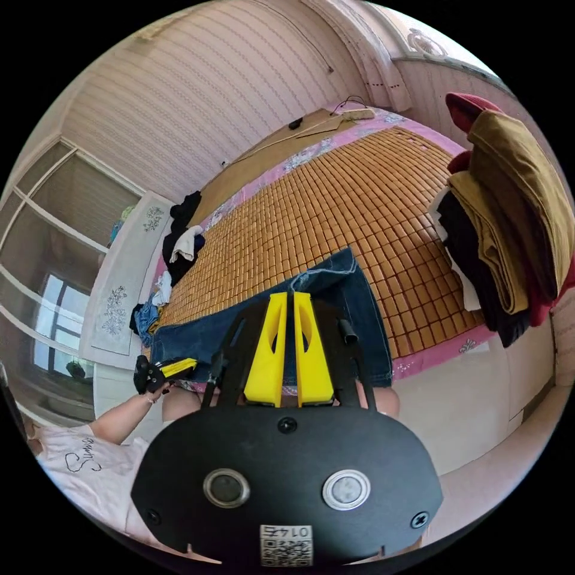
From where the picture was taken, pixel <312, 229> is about 50.8 cm away.
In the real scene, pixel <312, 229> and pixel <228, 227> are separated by 53.5 cm, point to point.
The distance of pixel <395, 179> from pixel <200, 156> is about 201.4 cm.
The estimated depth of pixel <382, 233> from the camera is 37.6 cm.
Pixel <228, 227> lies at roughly 82.8 cm from the camera.
